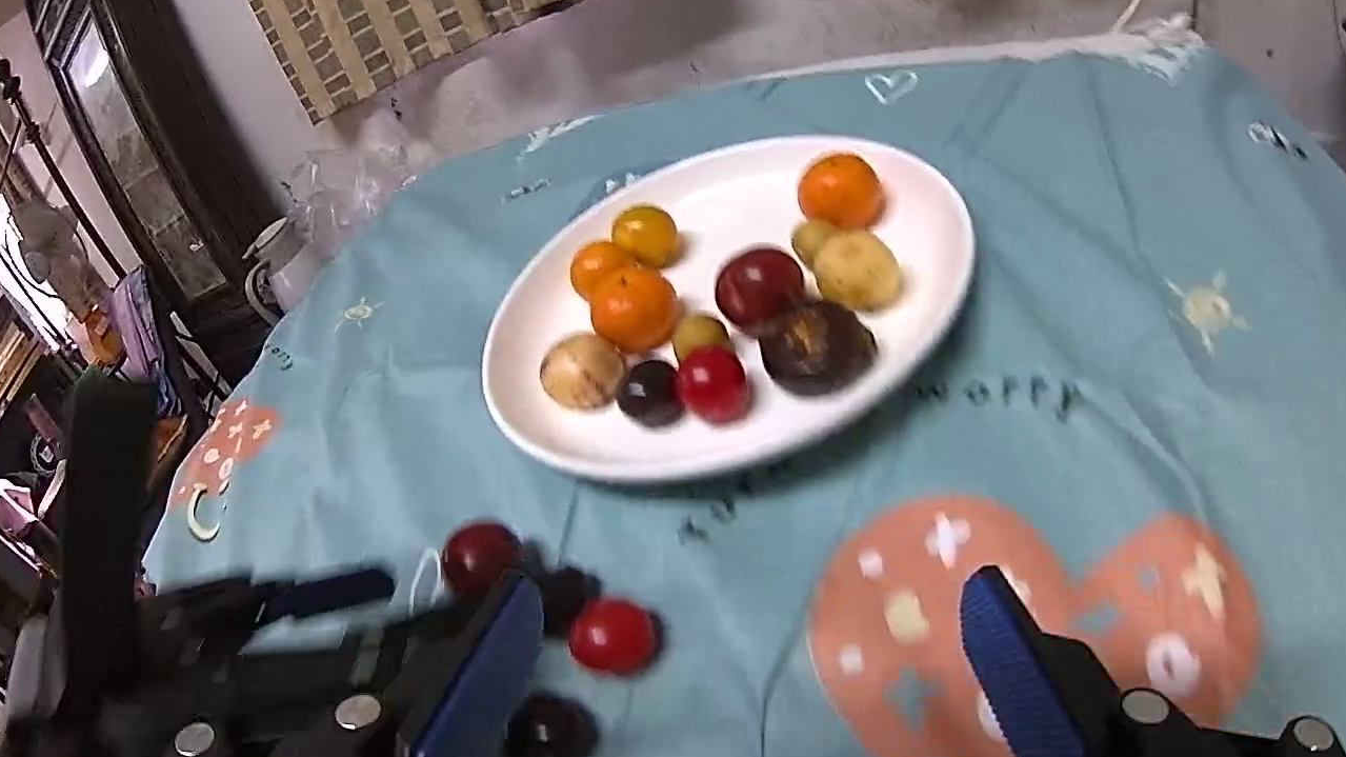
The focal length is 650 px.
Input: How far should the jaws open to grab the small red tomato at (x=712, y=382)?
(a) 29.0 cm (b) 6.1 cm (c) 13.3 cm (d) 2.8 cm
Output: d
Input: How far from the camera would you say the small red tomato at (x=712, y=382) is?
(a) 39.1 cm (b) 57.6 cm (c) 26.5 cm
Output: c
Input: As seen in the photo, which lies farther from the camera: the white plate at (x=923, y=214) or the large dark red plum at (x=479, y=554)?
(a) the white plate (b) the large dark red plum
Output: a
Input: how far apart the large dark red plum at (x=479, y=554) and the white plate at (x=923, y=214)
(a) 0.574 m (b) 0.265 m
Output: b
